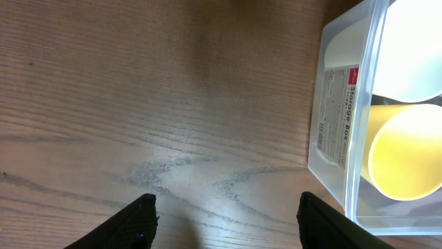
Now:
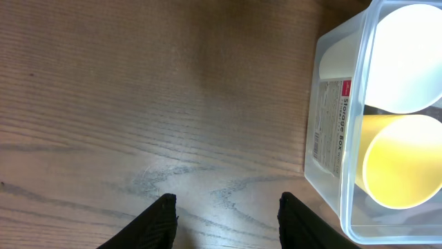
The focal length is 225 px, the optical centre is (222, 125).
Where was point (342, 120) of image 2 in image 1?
[348, 109]
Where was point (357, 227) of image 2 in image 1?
[362, 218]
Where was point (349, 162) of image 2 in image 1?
[355, 152]
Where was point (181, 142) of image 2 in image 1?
[183, 133]
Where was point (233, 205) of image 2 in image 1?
[236, 196]
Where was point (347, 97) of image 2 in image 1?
[353, 86]
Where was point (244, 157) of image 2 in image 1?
[246, 148]
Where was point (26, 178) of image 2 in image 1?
[28, 169]
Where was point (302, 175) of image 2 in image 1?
[306, 166]
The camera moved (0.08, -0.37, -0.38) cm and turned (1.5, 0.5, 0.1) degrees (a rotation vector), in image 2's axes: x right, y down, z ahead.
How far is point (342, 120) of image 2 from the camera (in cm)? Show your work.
In image 1: (348, 109)
Lens distortion: small
Corrected for the turn = (348, 109) rotated by (-1.5, -0.5, -0.1) degrees = (345, 115)
Shift in y = 115 - 120 = -5 px, too small to triangulate
Depth by eye ≈ 17.8 cm
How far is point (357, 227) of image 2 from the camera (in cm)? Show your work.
In image 1: (362, 218)
Lens distortion: small
Corrected for the turn = (362, 218) rotated by (-1.5, -0.5, -0.1) degrees = (361, 224)
Shift in x = 361 - 357 = 4 px, too small to triangulate
Depth by eye ≈ 18.8 cm
